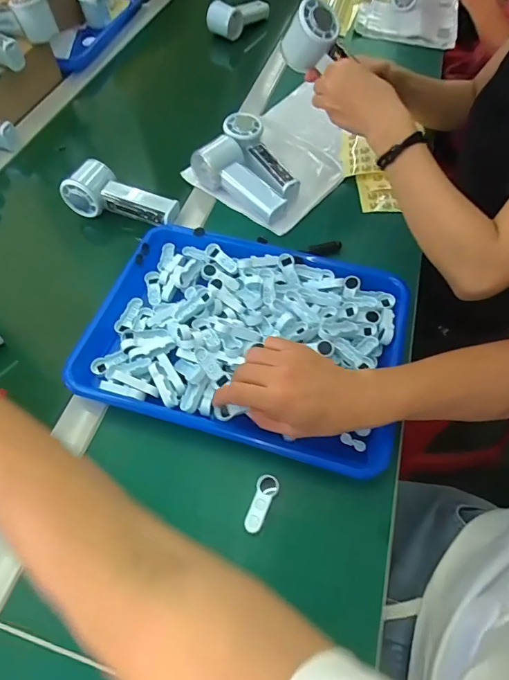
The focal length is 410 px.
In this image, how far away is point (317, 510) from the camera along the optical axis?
38.6cm

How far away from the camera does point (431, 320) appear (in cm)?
71.3

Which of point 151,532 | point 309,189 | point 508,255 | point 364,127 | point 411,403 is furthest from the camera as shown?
point 309,189

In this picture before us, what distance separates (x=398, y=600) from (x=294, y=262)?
0.379m

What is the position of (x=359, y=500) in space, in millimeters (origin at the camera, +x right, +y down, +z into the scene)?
(99, 151, 381)

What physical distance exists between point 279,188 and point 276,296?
18.0 cm

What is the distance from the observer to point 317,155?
2.112 feet

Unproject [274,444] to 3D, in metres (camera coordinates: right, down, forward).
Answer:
(0.018, 0.097, 0.378)

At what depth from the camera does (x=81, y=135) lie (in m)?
0.828

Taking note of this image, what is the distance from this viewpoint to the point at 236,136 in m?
0.577

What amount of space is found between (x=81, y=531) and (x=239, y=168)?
0.497 metres

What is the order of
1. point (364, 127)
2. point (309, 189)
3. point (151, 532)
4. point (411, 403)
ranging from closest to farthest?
point (151, 532), point (411, 403), point (364, 127), point (309, 189)

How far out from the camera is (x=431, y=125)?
0.653 meters

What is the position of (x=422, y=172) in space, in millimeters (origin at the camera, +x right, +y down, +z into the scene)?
(171, -170, 415)

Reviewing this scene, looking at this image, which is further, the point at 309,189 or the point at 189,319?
the point at 309,189

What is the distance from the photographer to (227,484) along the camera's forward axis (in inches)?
15.65

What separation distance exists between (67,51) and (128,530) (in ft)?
3.080

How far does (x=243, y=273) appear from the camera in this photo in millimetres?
492

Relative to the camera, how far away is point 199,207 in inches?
24.65

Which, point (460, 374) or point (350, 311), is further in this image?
point (350, 311)

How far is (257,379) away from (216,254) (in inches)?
8.68

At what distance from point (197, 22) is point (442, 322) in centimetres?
110.5

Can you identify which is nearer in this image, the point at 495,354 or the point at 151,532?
the point at 151,532
